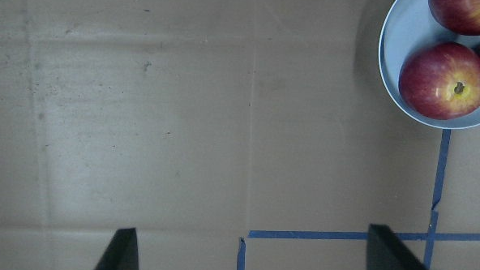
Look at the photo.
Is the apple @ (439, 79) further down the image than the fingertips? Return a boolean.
false

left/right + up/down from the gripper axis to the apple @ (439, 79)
right by 19.7 centimetres and up by 5.9 centimetres

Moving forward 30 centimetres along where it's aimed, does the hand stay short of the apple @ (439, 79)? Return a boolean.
false

